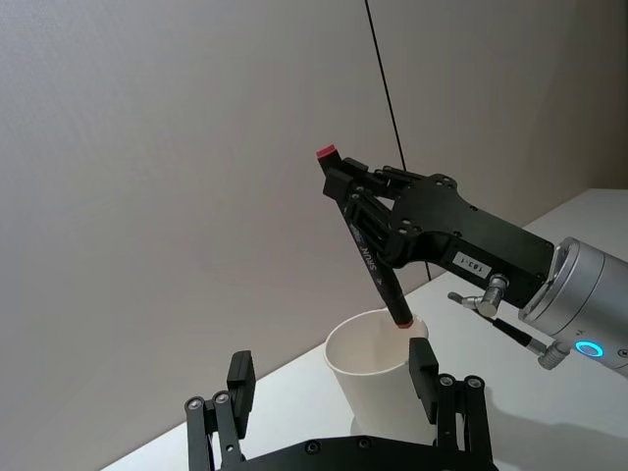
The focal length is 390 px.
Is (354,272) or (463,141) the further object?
(463,141)

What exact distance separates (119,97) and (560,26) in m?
0.70

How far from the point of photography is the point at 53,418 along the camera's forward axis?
0.40 m

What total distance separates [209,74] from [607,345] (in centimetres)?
42.0

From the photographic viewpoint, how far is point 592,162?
2.477ft

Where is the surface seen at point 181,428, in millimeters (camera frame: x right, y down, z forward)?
(-160, 236, 454)

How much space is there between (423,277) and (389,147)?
21.2 centimetres

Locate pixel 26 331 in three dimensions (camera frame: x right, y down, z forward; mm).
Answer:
(-285, 100, 376)

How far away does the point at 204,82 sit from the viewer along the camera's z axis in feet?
1.38

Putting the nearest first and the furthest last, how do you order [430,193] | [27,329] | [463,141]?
[430,193]
[27,329]
[463,141]

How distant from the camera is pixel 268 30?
1.460ft

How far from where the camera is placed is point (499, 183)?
651mm

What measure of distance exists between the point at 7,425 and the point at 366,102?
1.769 ft

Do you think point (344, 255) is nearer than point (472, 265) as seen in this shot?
No

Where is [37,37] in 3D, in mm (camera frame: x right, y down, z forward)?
(-255, -175, 350)

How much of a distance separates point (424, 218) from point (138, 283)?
0.33 m

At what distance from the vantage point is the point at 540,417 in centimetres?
34.1

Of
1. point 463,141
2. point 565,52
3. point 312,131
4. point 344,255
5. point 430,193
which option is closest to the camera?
point 430,193

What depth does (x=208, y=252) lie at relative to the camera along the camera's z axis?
45.0 cm

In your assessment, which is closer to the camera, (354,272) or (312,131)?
(312,131)

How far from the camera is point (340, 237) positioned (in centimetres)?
52.9

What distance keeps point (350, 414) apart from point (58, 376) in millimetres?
306

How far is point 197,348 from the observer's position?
459mm
